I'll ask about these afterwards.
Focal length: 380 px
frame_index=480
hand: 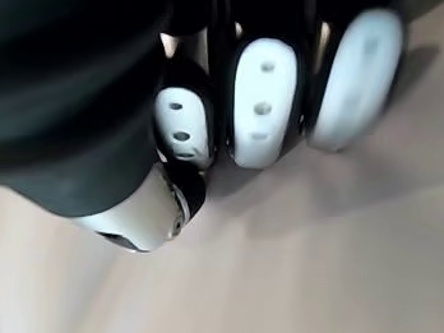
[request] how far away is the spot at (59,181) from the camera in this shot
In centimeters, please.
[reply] 7.0
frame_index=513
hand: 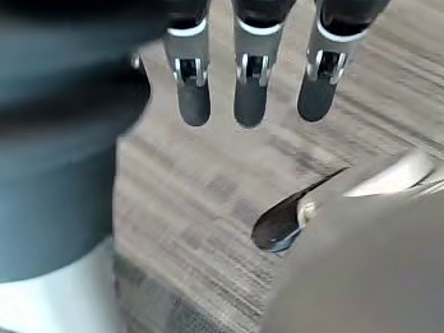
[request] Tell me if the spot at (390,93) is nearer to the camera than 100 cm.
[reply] yes
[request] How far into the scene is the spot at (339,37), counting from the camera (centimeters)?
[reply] 13.3
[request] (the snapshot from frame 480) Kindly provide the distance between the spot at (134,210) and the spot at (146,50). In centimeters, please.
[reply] 3.9
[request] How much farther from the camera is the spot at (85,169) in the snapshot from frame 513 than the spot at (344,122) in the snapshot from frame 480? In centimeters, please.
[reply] 3.4
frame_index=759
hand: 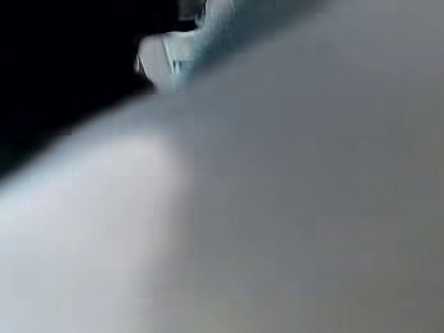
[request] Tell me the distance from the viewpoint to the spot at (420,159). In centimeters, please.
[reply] 6.8
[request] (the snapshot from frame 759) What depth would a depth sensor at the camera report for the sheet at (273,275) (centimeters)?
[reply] 6.7
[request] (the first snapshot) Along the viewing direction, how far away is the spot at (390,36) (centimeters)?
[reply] 8.5
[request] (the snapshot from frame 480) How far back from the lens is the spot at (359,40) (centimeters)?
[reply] 8.5
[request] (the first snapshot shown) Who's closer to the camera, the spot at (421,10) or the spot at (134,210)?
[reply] spot at (134,210)
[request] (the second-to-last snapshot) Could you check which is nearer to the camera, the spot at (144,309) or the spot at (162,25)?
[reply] spot at (162,25)
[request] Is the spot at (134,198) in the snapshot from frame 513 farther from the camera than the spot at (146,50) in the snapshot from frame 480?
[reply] yes
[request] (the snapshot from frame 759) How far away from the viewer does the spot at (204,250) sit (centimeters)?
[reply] 7.3
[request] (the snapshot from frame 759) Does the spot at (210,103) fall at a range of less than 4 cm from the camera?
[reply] no
